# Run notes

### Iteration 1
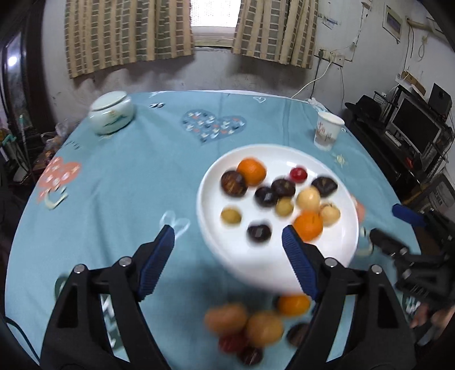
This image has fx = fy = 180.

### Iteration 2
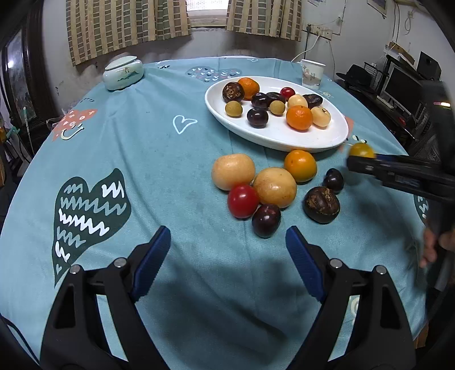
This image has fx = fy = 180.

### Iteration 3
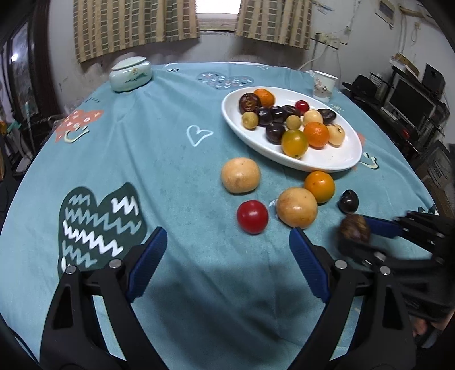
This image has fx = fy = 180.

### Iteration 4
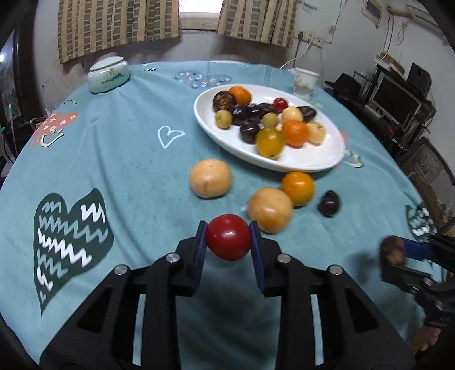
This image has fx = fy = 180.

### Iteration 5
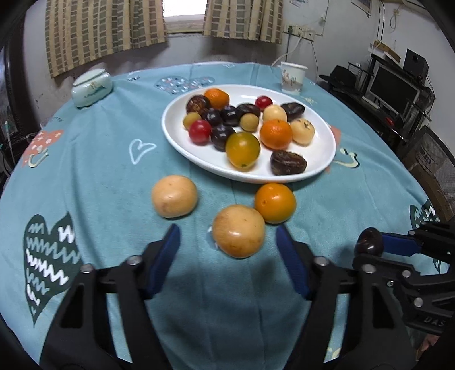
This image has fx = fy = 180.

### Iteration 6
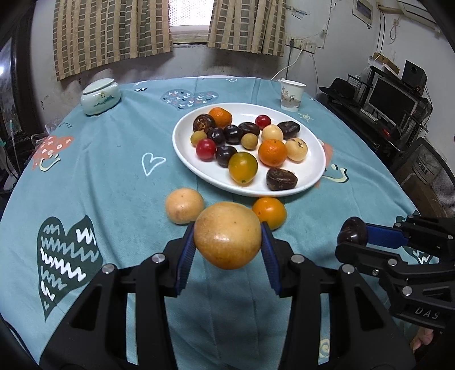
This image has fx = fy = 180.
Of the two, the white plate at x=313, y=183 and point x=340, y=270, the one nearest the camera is point x=340, y=270.
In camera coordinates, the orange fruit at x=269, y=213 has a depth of 18.1 centimetres.
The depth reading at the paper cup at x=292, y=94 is 40.5 centimetres.
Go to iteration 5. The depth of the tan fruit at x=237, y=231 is 12.7 centimetres.
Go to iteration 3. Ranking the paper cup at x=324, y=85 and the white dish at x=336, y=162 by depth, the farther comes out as the paper cup.
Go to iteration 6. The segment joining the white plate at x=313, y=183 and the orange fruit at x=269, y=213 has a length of 7.9 centimetres.
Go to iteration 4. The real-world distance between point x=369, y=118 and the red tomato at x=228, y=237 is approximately 114.2 centimetres.
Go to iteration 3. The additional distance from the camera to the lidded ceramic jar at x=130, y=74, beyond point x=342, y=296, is 31.5 centimetres.
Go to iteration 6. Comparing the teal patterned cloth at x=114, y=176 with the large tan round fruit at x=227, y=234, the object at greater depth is the teal patterned cloth.
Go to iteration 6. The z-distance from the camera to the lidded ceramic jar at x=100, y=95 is 35.0 centimetres.
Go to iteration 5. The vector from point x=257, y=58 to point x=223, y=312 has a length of 125.0 centimetres.
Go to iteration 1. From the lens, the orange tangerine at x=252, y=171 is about 26.2 centimetres away.
